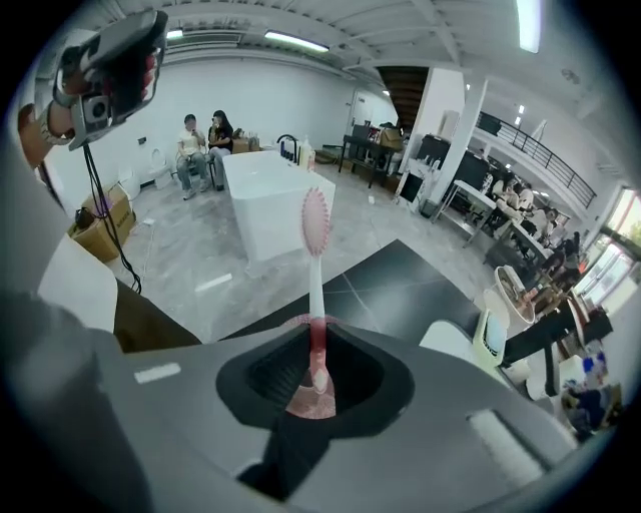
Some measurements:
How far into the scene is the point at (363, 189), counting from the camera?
266.2 cm.
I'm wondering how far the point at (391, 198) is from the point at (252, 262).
254.5 cm.
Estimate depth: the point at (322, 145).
423.1 cm.
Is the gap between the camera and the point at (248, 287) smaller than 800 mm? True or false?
False.
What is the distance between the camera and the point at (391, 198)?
256.0 cm.
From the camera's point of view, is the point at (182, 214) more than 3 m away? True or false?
False.
